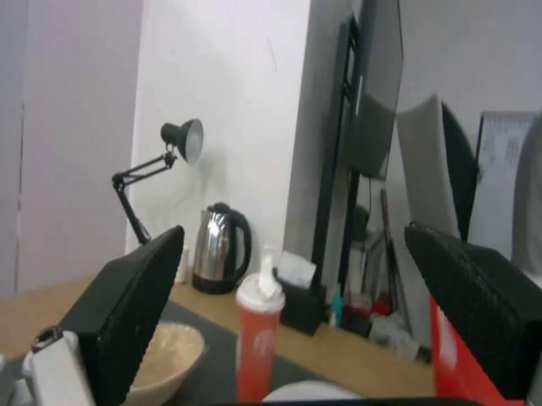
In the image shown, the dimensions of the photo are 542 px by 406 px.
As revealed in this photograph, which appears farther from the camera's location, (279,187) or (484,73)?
(484,73)

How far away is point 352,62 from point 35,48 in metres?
1.249

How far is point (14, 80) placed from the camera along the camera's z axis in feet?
3.413

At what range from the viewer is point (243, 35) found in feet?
3.463

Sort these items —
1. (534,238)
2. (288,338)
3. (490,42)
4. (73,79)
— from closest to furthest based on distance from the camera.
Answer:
(288,338) → (534,238) → (73,79) → (490,42)

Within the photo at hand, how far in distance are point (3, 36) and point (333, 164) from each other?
1.278 metres

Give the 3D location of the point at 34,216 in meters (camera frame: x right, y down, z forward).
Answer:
(-0.996, 0.040, 1.131)

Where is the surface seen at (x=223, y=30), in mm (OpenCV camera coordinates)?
(-194, -528, 1097)

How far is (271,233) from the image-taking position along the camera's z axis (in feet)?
3.331

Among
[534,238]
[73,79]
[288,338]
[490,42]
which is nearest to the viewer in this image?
[288,338]

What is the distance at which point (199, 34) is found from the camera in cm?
115.8

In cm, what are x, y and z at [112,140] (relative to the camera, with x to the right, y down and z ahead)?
(-76.9, -23.2, 130.9)

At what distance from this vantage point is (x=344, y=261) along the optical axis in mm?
1563

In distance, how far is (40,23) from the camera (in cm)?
107.1

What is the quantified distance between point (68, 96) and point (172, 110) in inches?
17.02

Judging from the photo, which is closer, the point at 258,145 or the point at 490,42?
the point at 258,145

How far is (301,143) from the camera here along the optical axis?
1007 mm

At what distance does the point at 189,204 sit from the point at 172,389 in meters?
0.783

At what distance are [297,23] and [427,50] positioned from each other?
2480mm

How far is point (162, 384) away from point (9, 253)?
1.095 m

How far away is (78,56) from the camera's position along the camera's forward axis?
1.171 metres

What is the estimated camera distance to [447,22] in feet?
8.859

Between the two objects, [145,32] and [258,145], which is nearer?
[258,145]
